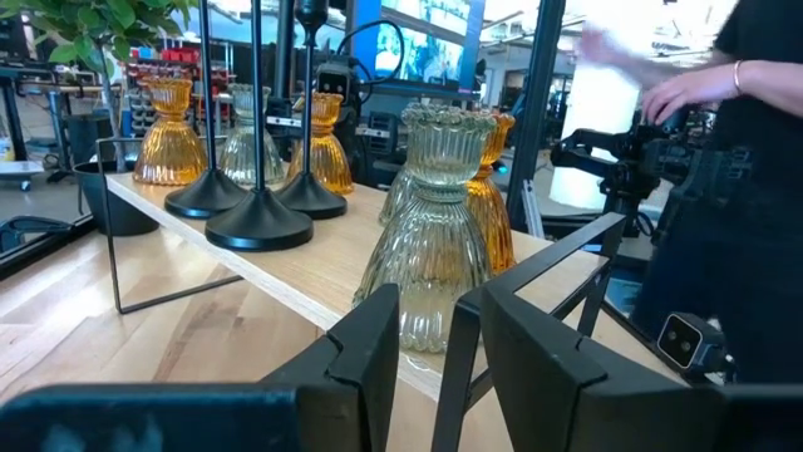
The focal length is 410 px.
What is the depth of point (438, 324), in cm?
15.3
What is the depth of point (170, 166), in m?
0.368
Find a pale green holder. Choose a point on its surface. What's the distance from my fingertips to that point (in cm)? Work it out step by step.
Where the fingertips would meet: at (442, 301), depth ≈ 11.0 cm
Pale green holder: at (432, 251), depth ≈ 15.7 cm
Ahead = object depth − fingertip depth = 15.7 − 11.0 = 4.7 cm
Right of the fingertips ≈ 0.0 cm
Down from the fingertips ≈ -1.1 cm
Total distance = √(ahead² + right² + down²) = √(4.7² + 0.0² + (-1.1)²) = 4.8 cm
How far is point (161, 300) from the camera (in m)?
0.538
